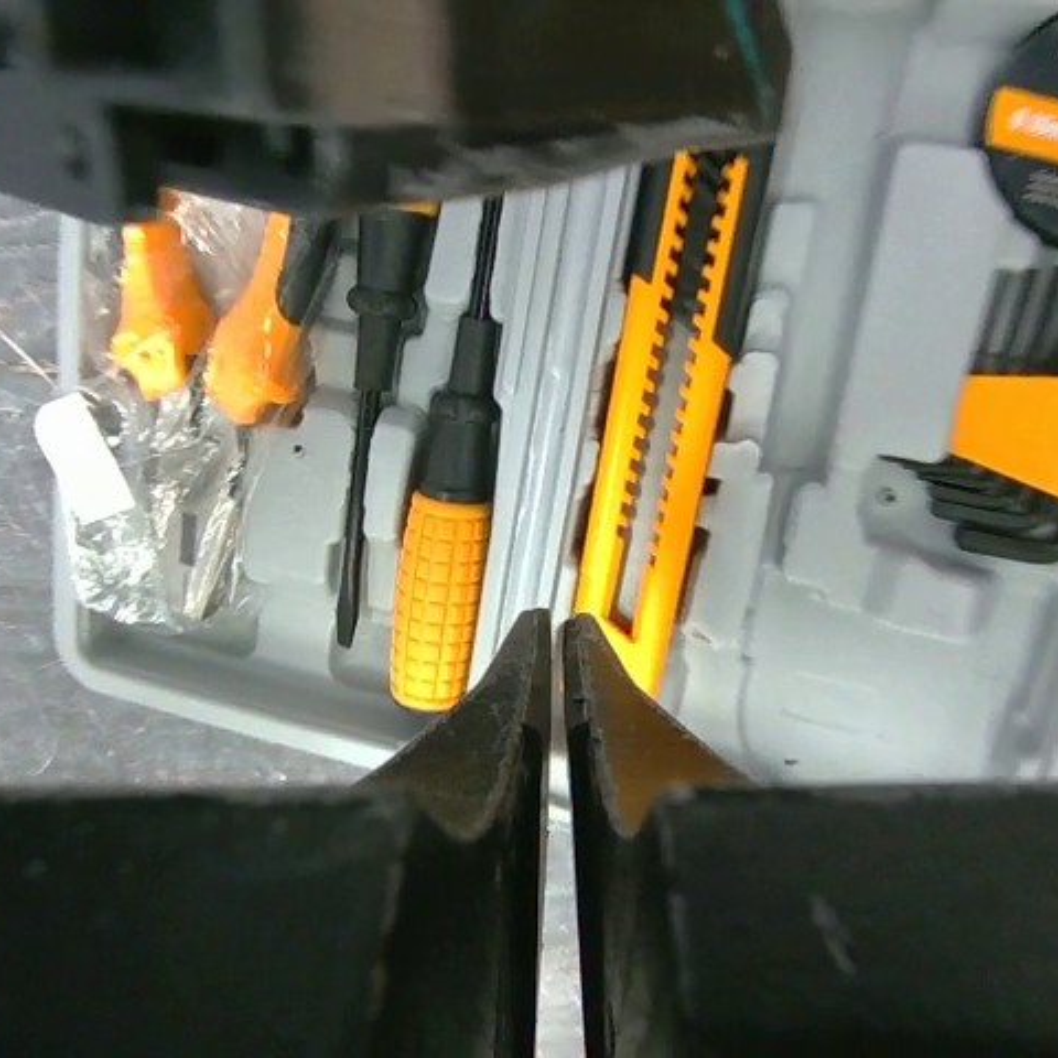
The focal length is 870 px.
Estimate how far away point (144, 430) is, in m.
0.211
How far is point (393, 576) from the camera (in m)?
0.215
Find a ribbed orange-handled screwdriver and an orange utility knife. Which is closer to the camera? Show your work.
Ribbed orange-handled screwdriver: pixel (450, 508), depth ~ 19.9 cm
Orange utility knife: pixel (699, 203), depth ~ 17.6 cm
Comparison: 17.6 < 19.9
Closer: orange utility knife
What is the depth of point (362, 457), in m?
0.207
